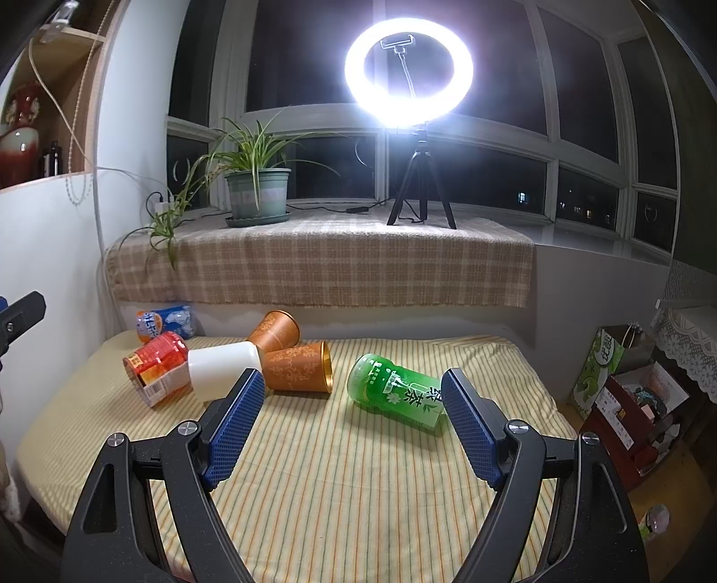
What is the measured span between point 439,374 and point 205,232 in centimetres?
50.9

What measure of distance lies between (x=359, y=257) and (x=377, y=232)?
0.167 feet

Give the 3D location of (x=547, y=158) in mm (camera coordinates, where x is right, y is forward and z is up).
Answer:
(984, 1009, 709)

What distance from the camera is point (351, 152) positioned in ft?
3.56

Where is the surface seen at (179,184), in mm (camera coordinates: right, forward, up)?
(-634, 795, 412)

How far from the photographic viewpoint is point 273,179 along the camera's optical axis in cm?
51.8

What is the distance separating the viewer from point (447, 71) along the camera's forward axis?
37.8cm

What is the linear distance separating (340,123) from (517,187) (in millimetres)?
904

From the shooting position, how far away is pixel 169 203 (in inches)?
24.68

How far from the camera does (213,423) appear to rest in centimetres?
7.4

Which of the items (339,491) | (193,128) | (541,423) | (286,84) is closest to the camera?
(339,491)

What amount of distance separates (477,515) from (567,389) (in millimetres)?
654

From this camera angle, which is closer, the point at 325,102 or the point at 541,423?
the point at 541,423

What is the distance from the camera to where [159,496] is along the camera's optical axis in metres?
0.18

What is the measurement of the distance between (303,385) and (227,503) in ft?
0.59

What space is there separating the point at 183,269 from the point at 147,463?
19.85 inches

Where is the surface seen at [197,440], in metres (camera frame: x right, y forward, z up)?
(-0.048, 0.067, -0.044)

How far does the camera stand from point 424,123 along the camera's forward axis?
0.44 m

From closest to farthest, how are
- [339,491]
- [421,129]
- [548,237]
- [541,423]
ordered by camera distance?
[339,491], [541,423], [421,129], [548,237]

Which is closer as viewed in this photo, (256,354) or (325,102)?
(256,354)

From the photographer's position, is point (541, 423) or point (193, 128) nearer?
point (541, 423)

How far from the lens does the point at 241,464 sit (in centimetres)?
24.2

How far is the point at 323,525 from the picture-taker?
0.608 ft
